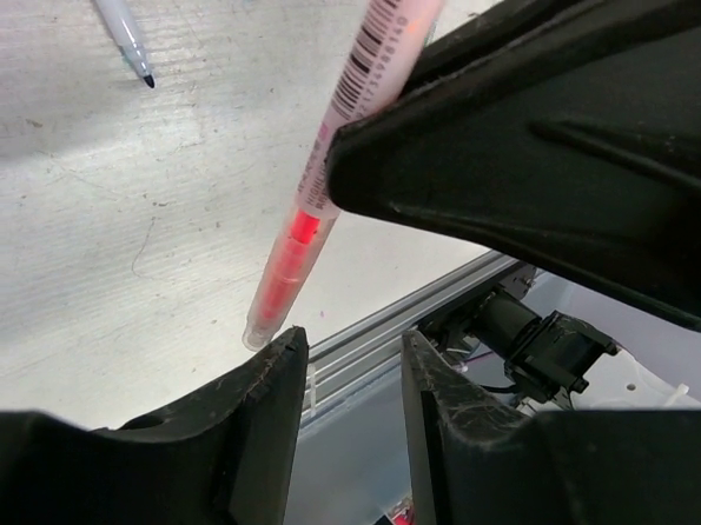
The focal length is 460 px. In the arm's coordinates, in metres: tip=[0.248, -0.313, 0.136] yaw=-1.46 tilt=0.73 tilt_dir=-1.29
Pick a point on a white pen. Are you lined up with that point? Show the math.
White pen: pixel (132, 52)
Spot straight below the gripper: (184, 186)
Offset right in the picture ≈ -0.005 m
Offset up in the picture ≈ 0.061 m
Picture right, in the arm's axes = (cos(yaw), sin(yaw)) = (cos(-1.46), sin(-1.46)) = (0.111, -0.994)
Picture up, in the arm's axes = (-sin(yaw), cos(yaw)) = (0.994, 0.111)
Move = offset right × picture right + offset up × picture up = -0.005 × (0.111, -0.994) + 0.061 × (0.994, 0.111) = (0.060, 0.012) m
Goal = tip + move = (0.248, -0.313) + (0.060, 0.012) = (0.308, -0.301) m
Distance to move = √(0.060² + 0.012²) = 0.061 m
Lined up (within 0.02 m)? 0.061 ≥ 0.02, so no
